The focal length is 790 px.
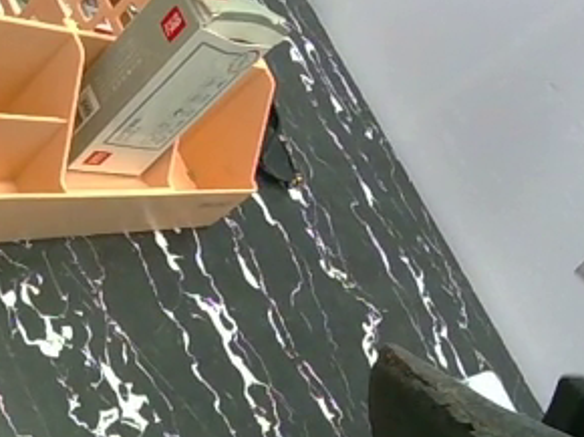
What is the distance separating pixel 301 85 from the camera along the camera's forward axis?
0.758 metres

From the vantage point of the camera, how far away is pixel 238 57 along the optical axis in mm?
378

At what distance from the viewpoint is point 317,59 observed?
0.824 m

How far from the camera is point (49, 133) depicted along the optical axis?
364 mm

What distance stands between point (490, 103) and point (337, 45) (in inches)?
6.84

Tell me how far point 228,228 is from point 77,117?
16.9 cm

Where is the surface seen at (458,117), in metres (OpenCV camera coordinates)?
(0.170, -0.104, 0.867)

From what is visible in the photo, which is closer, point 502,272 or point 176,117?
point 176,117

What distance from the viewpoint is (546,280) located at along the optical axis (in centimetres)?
82.1

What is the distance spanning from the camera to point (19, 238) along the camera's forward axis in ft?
1.256

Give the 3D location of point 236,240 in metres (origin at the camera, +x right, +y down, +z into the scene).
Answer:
(-0.038, 0.015, 0.535)

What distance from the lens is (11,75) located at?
36.1cm

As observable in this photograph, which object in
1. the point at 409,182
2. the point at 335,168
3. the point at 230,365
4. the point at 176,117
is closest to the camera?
the point at 176,117

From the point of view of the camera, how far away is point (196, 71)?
371 mm

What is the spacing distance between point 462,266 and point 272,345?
0.383 meters

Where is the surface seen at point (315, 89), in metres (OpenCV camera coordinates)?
(0.020, -0.123, 0.780)

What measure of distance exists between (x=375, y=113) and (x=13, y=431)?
614 millimetres

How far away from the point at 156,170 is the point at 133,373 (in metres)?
0.115

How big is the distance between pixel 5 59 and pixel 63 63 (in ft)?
0.089

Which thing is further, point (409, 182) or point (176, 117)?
point (409, 182)

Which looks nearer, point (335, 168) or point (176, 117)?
point (176, 117)

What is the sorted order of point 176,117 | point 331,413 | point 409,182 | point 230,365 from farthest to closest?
point 409,182 → point 331,413 → point 230,365 → point 176,117

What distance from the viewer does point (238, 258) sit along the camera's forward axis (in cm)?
52.7
